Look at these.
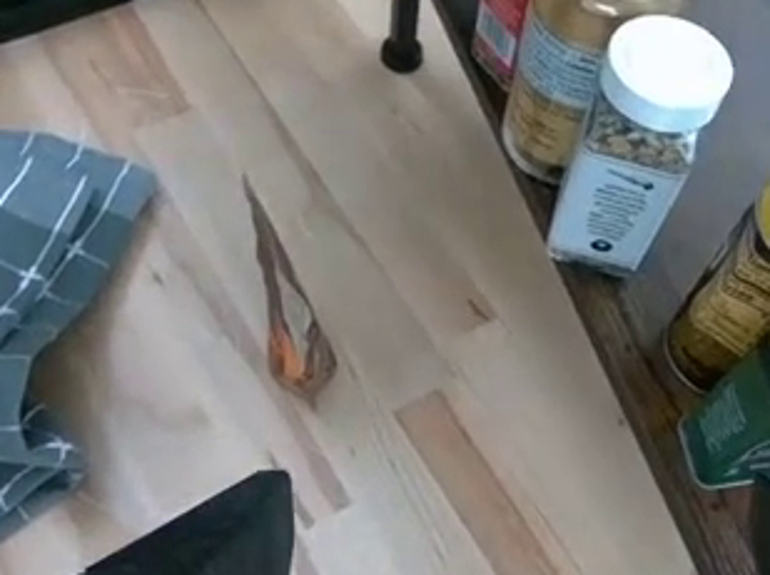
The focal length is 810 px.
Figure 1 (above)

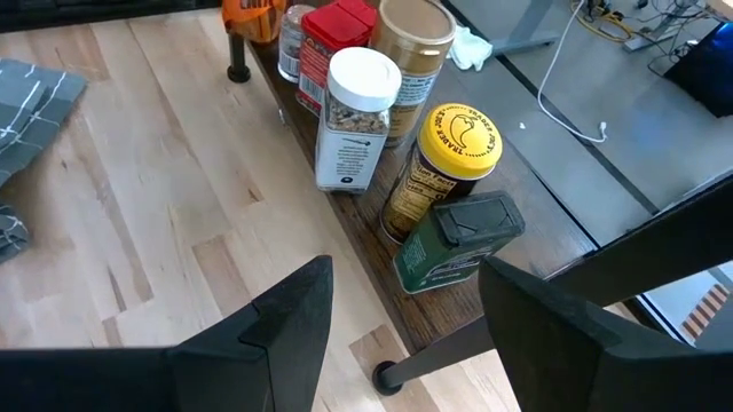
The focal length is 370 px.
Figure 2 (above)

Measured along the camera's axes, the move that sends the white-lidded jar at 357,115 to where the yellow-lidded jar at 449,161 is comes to 5.2 centimeters to the right, 3.1 centimeters down and 1.9 centimeters back.
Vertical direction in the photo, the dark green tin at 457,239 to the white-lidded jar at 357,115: up.
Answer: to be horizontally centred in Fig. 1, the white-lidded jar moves left.
